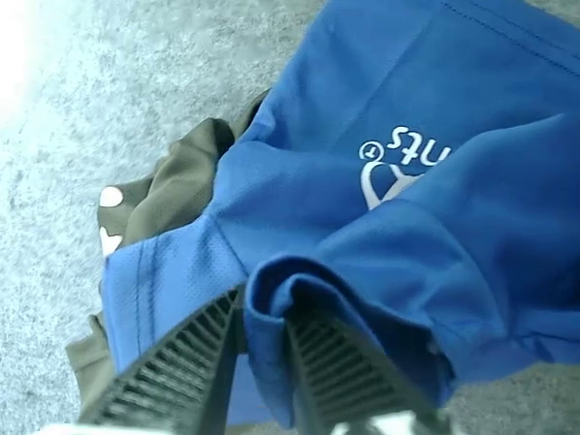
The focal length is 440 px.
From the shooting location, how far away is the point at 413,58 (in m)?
0.208

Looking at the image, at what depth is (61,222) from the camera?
11.13 inches

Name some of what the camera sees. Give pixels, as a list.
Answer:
- olive garment (172,198)

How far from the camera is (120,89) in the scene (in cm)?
27.1

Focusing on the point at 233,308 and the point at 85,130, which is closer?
the point at 233,308

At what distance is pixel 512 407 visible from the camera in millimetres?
225

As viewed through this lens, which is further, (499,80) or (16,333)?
(16,333)

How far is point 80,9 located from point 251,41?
11.6cm

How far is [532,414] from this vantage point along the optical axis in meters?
0.223

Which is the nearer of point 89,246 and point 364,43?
point 364,43

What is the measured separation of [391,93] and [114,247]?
15.1 cm

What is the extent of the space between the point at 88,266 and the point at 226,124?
0.433 feet

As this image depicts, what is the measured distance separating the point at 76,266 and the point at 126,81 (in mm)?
122

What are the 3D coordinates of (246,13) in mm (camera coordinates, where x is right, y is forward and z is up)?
(-25, 253, 117)

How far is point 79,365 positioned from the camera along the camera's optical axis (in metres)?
0.278

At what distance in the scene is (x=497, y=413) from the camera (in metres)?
0.226

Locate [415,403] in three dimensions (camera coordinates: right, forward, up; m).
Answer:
(0.024, 0.083, -0.035)

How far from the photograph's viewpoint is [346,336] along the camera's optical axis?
105mm
